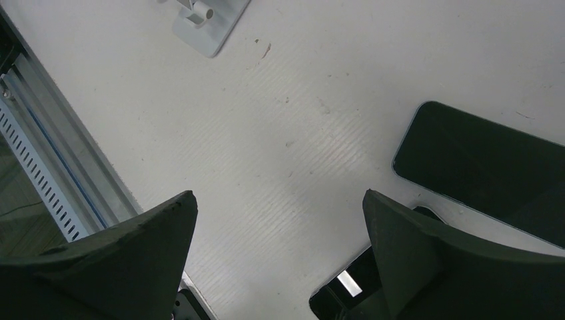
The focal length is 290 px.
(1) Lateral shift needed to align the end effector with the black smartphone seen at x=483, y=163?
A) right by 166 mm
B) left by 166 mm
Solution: A) right by 166 mm
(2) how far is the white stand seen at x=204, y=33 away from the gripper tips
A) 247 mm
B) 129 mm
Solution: A) 247 mm
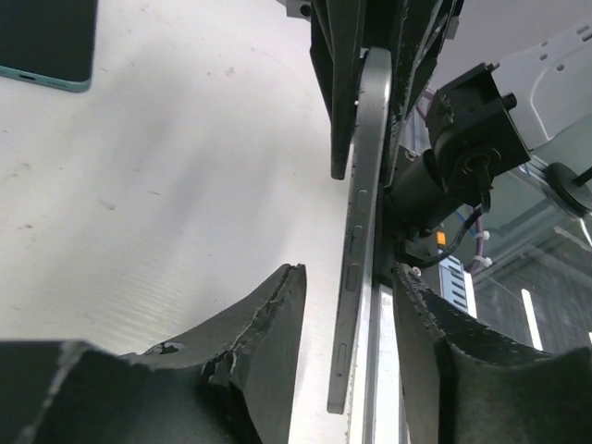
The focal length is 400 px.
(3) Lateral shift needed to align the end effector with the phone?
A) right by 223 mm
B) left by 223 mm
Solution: B) left by 223 mm
